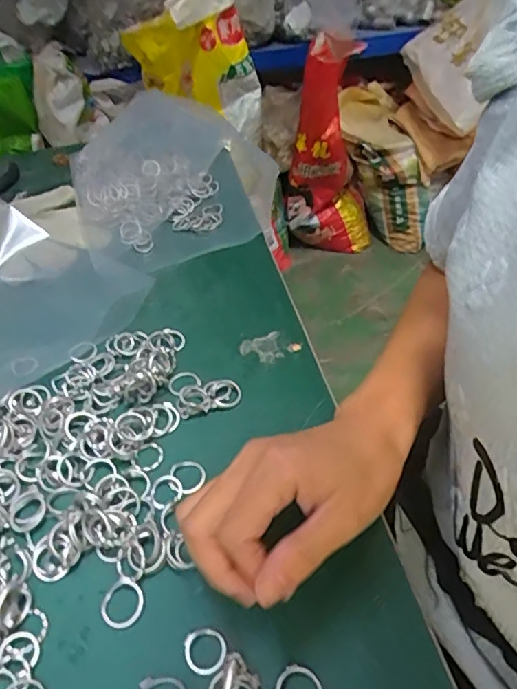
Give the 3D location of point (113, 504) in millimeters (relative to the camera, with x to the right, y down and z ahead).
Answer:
(-86, 95, 326)

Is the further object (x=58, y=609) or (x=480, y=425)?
(x=58, y=609)

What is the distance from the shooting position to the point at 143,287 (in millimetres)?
466

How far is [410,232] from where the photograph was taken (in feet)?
6.102

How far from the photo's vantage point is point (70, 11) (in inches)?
64.53

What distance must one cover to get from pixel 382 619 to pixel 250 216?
400 mm

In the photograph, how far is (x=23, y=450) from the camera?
0.360m

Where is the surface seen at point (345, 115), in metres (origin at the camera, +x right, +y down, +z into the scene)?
(0.281, -0.742, 1.780)

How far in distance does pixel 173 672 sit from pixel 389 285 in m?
1.540

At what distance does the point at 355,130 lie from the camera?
5.700 ft

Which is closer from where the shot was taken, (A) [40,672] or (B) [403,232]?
(A) [40,672]

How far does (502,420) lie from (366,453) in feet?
0.234

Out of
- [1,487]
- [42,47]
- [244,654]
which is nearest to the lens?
[244,654]

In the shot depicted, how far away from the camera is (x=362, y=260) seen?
5.962 ft

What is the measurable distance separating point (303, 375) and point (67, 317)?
207 mm

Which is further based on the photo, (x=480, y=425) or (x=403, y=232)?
(x=403, y=232)

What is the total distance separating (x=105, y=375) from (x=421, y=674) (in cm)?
27.6

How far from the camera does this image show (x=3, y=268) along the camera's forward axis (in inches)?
19.78

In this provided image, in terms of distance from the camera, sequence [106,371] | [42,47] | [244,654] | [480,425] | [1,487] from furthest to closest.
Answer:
[42,47] → [106,371] → [1,487] → [244,654] → [480,425]

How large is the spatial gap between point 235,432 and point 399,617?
0.148 metres

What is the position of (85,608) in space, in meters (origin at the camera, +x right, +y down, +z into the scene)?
(-0.090, 0.138, 0.287)

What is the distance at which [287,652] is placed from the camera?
10.38 inches

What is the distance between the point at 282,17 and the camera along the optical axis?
1.767 metres
